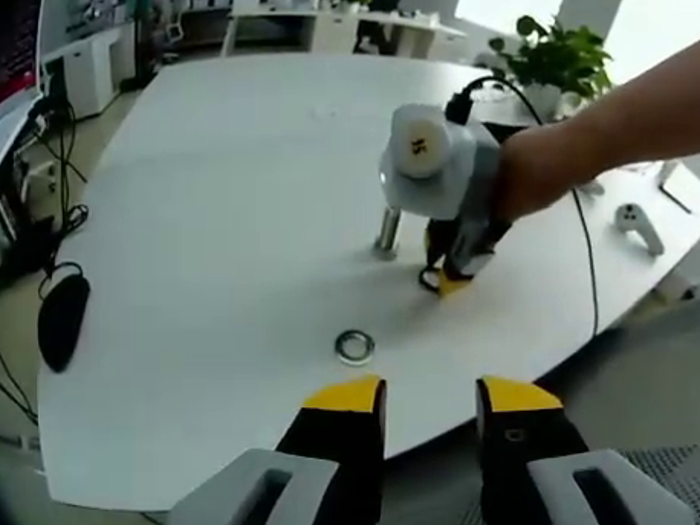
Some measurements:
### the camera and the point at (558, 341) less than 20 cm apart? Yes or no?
No

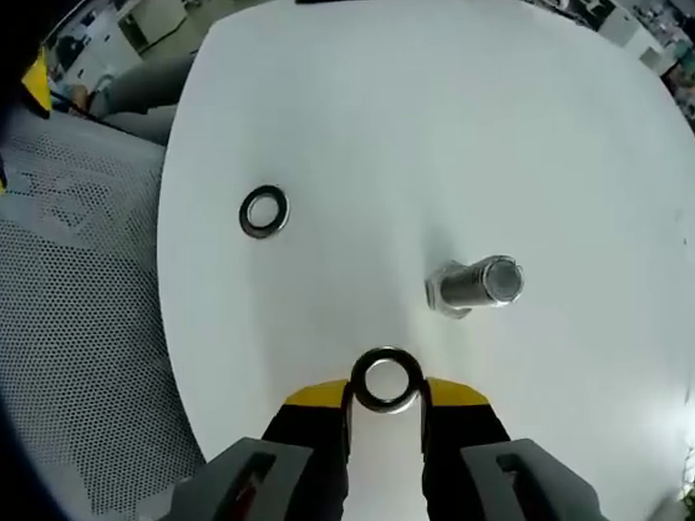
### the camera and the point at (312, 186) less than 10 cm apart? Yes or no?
No

